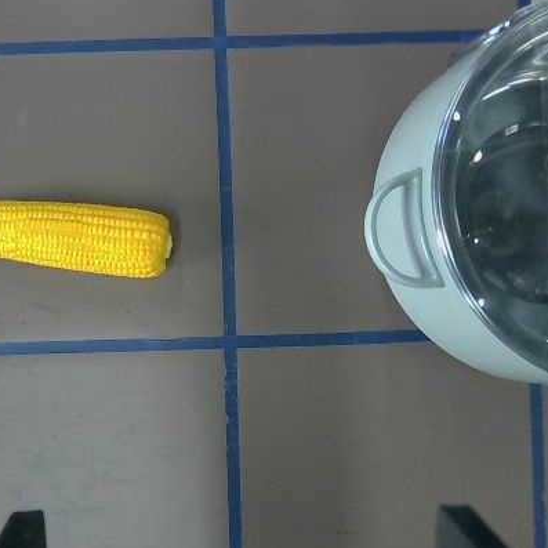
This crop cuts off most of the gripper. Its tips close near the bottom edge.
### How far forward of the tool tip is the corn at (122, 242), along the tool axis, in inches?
Roughly 12.0 inches.

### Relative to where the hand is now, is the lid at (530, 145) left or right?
right

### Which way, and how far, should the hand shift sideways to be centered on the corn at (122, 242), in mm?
Close to 58 millimetres left.

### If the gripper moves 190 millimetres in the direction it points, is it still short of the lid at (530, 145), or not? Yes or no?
Yes

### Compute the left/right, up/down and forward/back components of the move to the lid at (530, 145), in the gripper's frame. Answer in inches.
Shift 9.2 inches right, 5.2 inches up and 12.2 inches forward.

